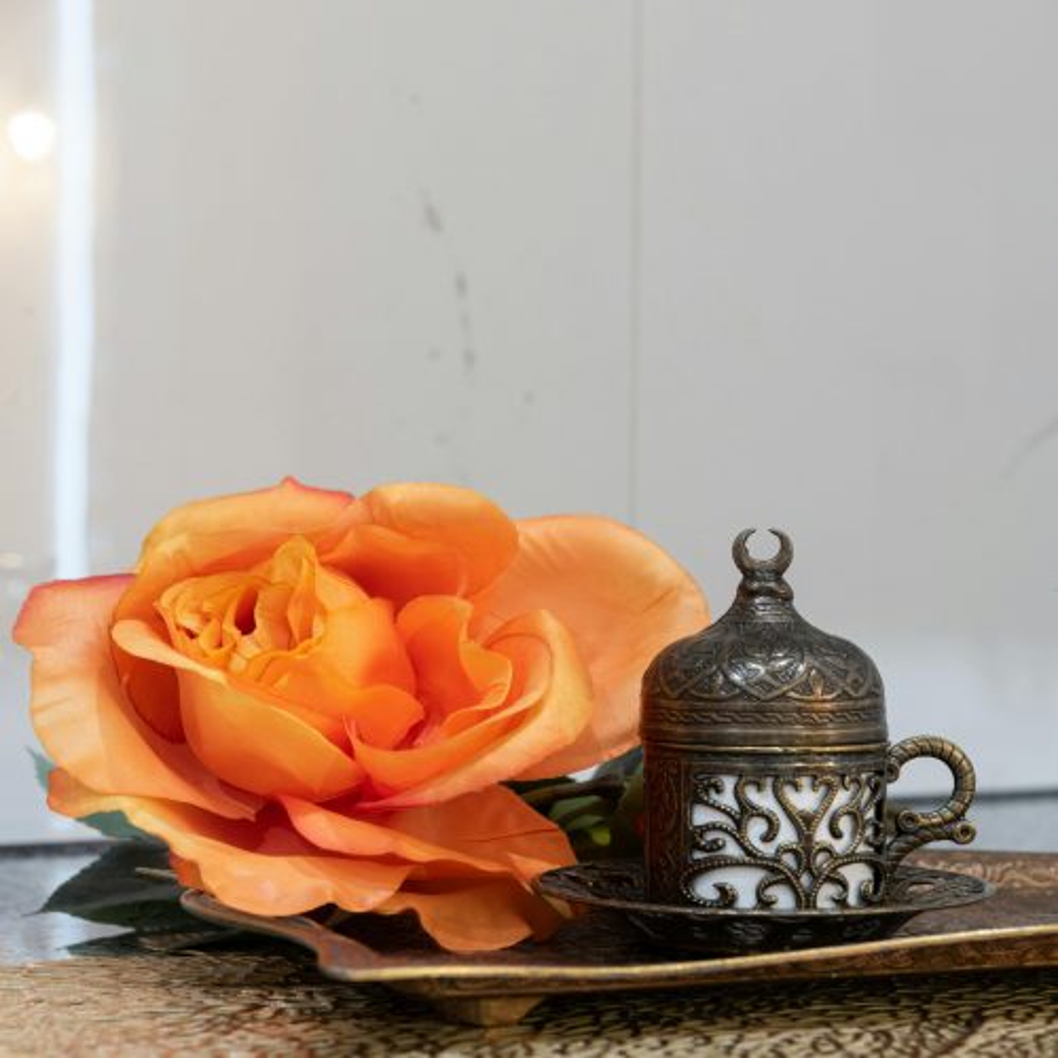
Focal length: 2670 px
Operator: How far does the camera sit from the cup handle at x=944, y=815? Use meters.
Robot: About 0.672 meters from the camera.
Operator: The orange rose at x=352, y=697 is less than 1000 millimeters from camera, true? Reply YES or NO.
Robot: YES
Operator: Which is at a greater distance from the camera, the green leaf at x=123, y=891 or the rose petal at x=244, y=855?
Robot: The green leaf is further.
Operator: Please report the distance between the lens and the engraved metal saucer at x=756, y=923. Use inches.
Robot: 25.0 inches or so.
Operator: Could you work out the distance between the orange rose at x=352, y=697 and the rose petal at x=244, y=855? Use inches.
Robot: Close to 1.8 inches.
